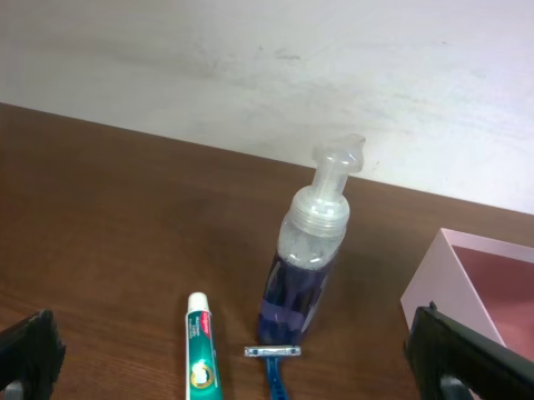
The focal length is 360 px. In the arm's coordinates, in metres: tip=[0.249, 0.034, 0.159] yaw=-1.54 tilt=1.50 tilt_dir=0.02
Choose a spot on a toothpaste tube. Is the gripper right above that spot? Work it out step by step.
Toothpaste tube: pixel (206, 378)
Going straight down, the gripper lands: below the picture
Offset right in the picture: about 0.004 m
Offset up in the picture: about 0.086 m
Picture right, in the arm's axes = (cos(yaw), sin(yaw)) = (cos(-1.54), sin(-1.54)) = (0.031, -1.000)
Picture up, in the arm's axes = (-sin(yaw), cos(yaw)) = (1.000, 0.031)
Move = offset right * picture right + offset up * picture up = 0.004 * (0.031, -1.000) + 0.086 * (1.000, 0.031) = (0.086, -0.001) m
Target = tip + move = (0.249, 0.034) + (0.086, -0.001) = (0.335, 0.033) m
Distance to move = sqrt(0.086^2 + (-0.001)^2) = 0.086 m
Lined up (within 0.02 m)? 0.086 >= 0.02, so no
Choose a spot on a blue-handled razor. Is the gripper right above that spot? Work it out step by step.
Blue-handled razor: pixel (273, 353)
Going straight down, the gripper lands: below the picture
Offset right in the picture: about 0.056 m
Offset up in the picture: about 0.119 m
Picture right, in the arm's axes = (cos(yaw), sin(yaw)) = (cos(-1.54), sin(-1.54)) = (0.031, -1.000)
Picture up, in the arm's axes = (-sin(yaw), cos(yaw)) = (1.000, 0.031)
Move = offset right * picture right + offset up * picture up = 0.056 * (0.031, -1.000) + 0.119 * (1.000, 0.031) = (0.121, -0.052) m
Target = tip + move = (0.249, 0.034) + (0.121, -0.052) = (0.370, -0.018) m
Distance to move = sqrt(0.121^2 + (-0.052)^2) = 0.132 m
Lined up (within 0.02 m)? 0.132 >= 0.02, so no
